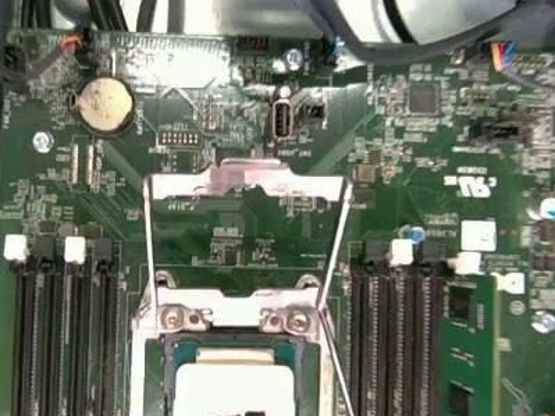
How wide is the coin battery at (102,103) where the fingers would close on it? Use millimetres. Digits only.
22

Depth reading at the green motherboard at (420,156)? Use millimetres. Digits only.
214

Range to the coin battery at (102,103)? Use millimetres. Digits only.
205

